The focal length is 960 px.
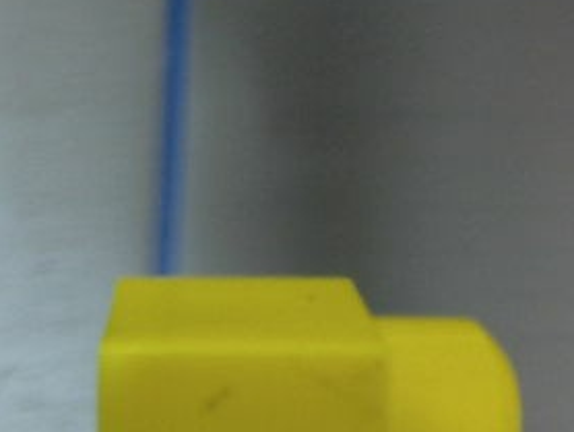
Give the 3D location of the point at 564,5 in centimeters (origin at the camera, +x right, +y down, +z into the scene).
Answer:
(11.9, -9.1, 41.4)

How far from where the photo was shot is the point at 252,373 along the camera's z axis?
12.2cm

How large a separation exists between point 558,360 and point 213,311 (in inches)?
13.69

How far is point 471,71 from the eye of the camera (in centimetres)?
41.6

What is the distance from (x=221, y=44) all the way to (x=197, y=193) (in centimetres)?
6.5

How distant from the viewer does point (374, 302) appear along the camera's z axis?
434 millimetres

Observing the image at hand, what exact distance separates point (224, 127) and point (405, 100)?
79mm

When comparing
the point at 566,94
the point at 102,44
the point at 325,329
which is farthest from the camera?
the point at 566,94

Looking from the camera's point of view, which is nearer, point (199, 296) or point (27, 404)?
point (199, 296)

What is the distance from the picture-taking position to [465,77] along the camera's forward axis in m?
0.416

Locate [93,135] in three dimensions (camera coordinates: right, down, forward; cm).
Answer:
(-8.2, -3.4, 40.2)

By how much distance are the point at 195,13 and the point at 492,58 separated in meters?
0.130

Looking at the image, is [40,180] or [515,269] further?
[515,269]

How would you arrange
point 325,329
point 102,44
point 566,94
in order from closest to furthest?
point 325,329 → point 102,44 → point 566,94

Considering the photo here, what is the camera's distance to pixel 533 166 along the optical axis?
428 millimetres

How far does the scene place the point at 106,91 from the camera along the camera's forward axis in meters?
0.399

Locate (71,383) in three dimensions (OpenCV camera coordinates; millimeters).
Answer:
(-95, 74, 425)

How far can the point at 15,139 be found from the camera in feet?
1.307

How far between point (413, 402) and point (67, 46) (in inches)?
11.72

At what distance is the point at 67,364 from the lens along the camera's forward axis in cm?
42.3

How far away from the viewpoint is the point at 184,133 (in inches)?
16.01

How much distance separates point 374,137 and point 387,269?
0.060 m
